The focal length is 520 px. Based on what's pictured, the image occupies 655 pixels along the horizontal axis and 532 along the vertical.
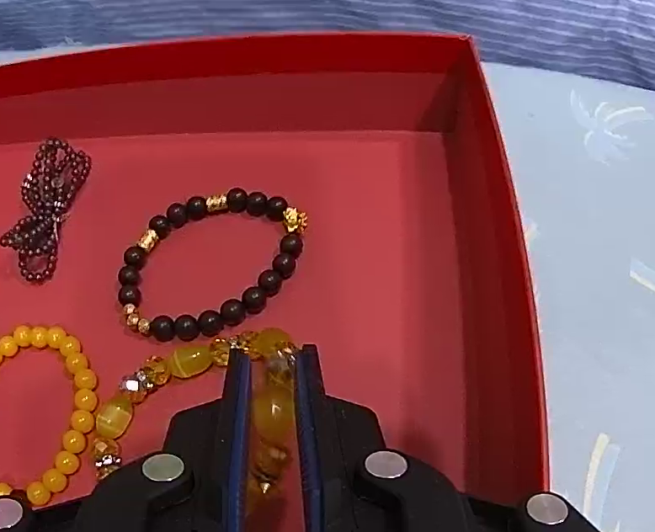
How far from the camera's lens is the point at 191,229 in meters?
0.19

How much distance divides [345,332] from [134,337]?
0.07 metres

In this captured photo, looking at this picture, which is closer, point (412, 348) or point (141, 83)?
point (412, 348)

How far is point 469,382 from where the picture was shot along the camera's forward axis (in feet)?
0.49

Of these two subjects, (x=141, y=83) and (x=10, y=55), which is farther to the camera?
(x=10, y=55)

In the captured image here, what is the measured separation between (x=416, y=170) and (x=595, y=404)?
109mm

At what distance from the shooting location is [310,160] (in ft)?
0.67

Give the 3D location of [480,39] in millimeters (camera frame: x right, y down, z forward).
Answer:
(87, -122, 260)

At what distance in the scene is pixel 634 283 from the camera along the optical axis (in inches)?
6.56

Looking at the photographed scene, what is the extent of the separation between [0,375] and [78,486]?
5.4cm

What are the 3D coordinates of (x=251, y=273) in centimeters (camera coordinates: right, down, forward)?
(-2.6, 0.3, 17.7)

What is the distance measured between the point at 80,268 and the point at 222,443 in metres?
0.12

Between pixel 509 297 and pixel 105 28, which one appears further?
pixel 105 28

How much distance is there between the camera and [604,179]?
0.632 feet

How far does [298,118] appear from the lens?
0.679 feet

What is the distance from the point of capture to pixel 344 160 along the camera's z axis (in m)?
0.20

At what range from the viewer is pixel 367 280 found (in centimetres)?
17.4

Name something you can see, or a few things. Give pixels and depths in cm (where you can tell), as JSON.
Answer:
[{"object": "red tray", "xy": [513, 261], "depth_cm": 12.4}, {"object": "amber bracelet", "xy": [185, 365]}, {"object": "black-and-gold bracelet", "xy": [215, 265]}, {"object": "dark red bead strand", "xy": [46, 220]}, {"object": "yellow bead bracelet", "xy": [21, 413]}]
